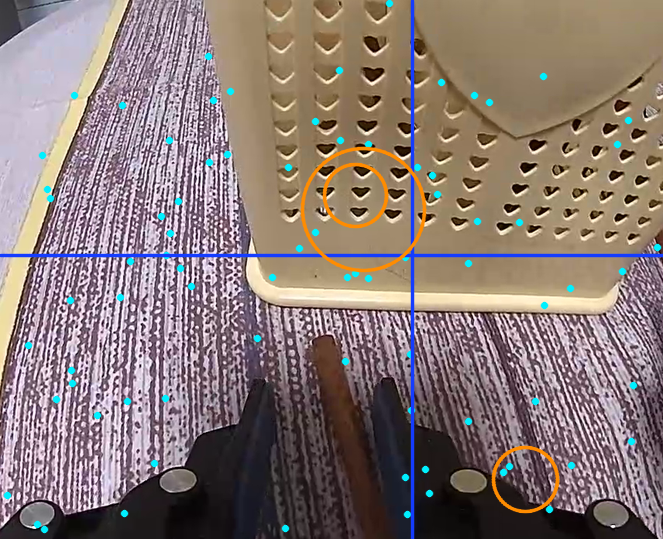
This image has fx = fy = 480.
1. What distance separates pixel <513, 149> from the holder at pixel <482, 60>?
2.6 cm
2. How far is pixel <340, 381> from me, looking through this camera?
13.4 cm
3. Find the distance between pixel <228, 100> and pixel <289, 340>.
7.5 cm
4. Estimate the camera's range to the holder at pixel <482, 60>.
8.1 cm
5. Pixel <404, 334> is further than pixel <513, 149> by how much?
4.5 cm
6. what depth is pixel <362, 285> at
14.6 cm
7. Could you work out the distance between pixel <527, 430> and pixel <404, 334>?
4.8 cm
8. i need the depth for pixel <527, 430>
12.5 cm
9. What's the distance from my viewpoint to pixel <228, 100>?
9.6 cm
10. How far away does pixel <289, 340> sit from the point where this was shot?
14.3 cm
